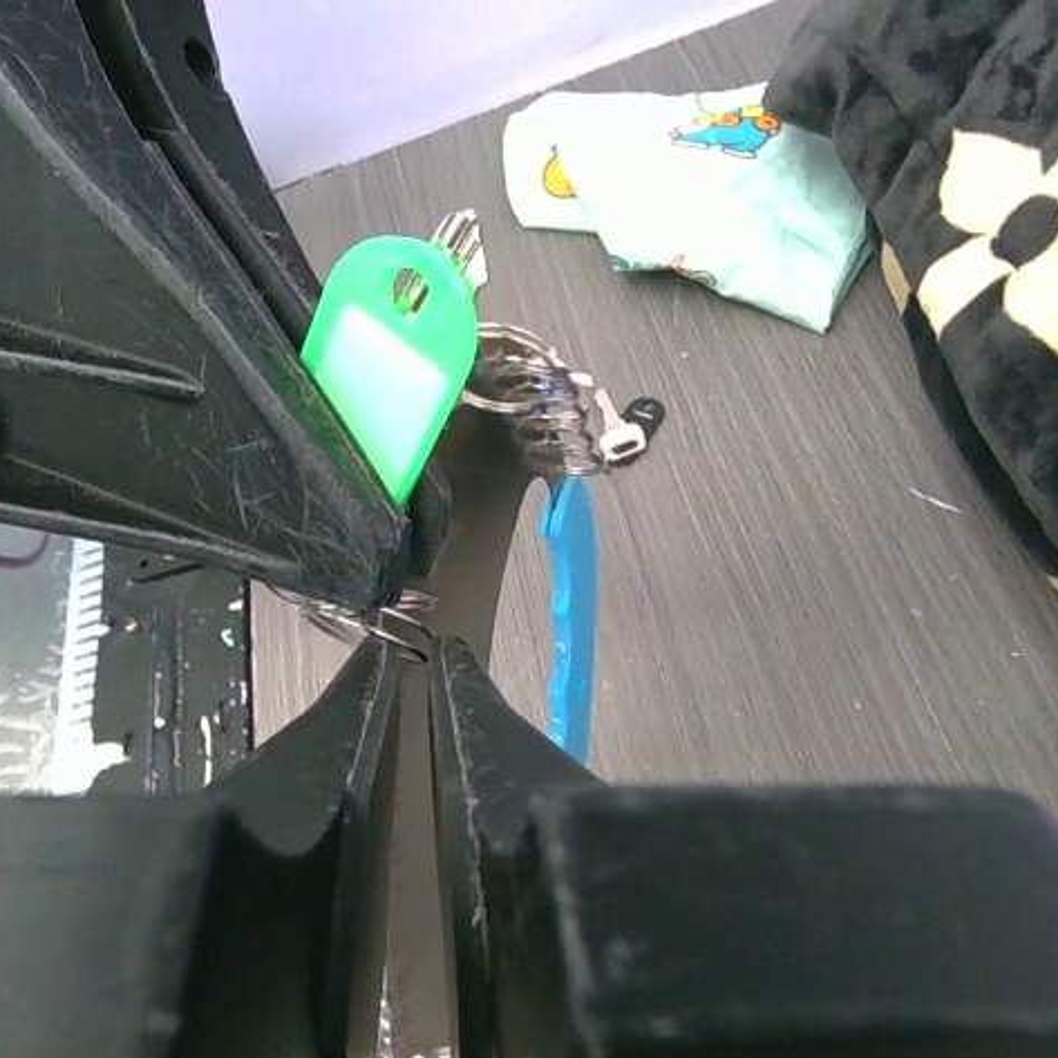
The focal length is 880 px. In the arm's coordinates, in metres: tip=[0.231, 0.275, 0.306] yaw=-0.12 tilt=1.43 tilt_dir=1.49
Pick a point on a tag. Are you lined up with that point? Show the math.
Tag: at (388, 370)
Where the gripper would land if lowered straight down: (413, 651)
Error right in the picture ≈ 0.014 m (measured parallel to the ground, though from here the point appears left of the landing spot)
Error up in the picture ≈ 0.013 m
Picture right, in the arm's axes = (cos(yaw), sin(yaw)) = (cos(-0.12), sin(-0.12)) = (0.993, -0.120)
Picture up, in the arm's axes = (-sin(yaw), cos(yaw)) = (0.120, 0.993)
Move = error right · picture right + error up · picture up = 0.014 · (0.993, -0.120) + 0.013 · (0.120, 0.993) = (0.015, 0.011) m
Goal = tip + move = (0.231, 0.275) + (0.015, 0.011) = (0.246, 0.286) m
Distance to move = √(0.015² + 0.011²) = 0.019 m
Lined up (within 0.02 m)? 0.019 < 0.02, so yes
